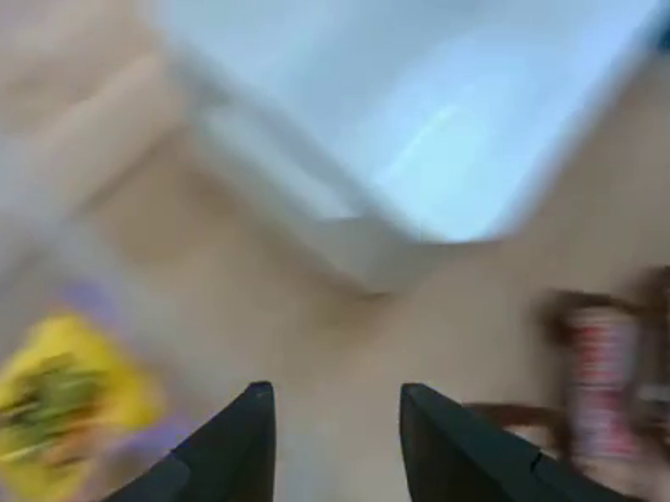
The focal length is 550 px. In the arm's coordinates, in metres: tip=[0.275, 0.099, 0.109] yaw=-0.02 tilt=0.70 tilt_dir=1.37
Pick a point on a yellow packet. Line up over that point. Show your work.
Yellow packet: pixel (56, 407)
Spot straight below the gripper: (271, 454)
Error right in the image: about -0.076 m
Error up in the image: about 0.011 m
Image right, in the arm's axes = (cos(yaw), sin(yaw)) = (cos(-0.02), sin(-0.02)) = (1.000, -0.020)
Image up, in the arm's axes = (-sin(yaw), cos(yaw)) = (0.020, 1.000)
Move = error right * image right + error up * image up = -0.076 * (1.000, -0.020) + 0.011 * (0.020, 1.000) = (-0.076, 0.013) m
New position = tip + move = (0.275, 0.099) + (-0.076, 0.013) = (0.199, 0.112) m
Distance to move = sqrt((-0.076)^2 + 0.013^2) = 0.077 m
Lined up already (within 0.02 m)? 0.077 >= 0.02, so no
